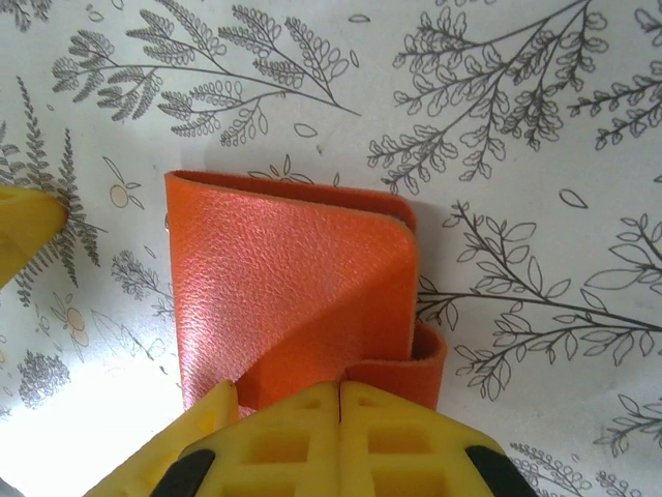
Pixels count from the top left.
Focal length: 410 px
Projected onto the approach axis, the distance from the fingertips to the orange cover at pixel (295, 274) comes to 1.3 cm.
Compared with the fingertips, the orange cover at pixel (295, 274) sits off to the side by 1.0 cm to the left.
